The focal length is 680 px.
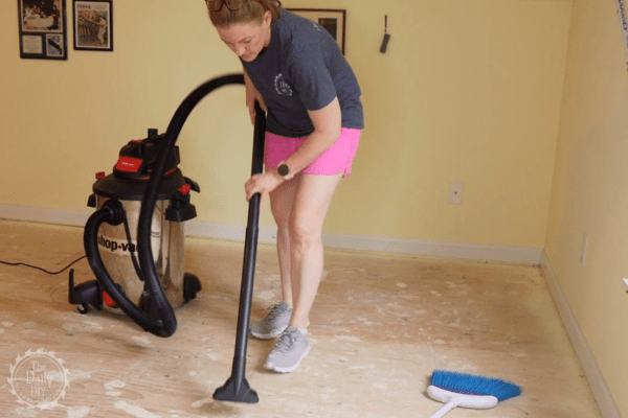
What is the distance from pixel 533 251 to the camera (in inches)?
125

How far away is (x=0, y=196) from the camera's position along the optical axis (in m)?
3.56

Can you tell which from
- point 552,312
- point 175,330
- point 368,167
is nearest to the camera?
point 175,330

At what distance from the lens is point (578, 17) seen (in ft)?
9.21

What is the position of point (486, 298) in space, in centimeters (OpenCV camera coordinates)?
(69, 36, 273)

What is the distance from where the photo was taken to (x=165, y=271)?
7.85 feet

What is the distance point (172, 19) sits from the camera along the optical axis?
3201 millimetres

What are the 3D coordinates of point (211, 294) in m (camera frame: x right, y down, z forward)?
(-0.40, 0.33, 2.67)

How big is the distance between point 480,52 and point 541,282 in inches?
41.3

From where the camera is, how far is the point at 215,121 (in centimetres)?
327

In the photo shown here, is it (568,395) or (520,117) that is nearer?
(568,395)

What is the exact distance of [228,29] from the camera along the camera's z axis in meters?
1.59

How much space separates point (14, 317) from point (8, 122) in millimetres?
1481

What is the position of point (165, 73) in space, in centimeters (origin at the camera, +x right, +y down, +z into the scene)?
(-71, -65, 327)

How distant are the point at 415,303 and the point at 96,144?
1.80 m

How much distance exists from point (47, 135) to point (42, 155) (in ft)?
0.36

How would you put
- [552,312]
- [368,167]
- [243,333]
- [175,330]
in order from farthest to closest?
[368,167], [552,312], [175,330], [243,333]

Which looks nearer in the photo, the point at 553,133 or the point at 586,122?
the point at 586,122

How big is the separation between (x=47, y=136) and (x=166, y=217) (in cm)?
147

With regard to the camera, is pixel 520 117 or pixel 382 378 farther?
pixel 520 117

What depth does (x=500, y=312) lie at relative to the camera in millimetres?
2584

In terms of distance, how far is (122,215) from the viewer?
7.38ft

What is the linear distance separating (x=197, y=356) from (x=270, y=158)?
0.66 meters
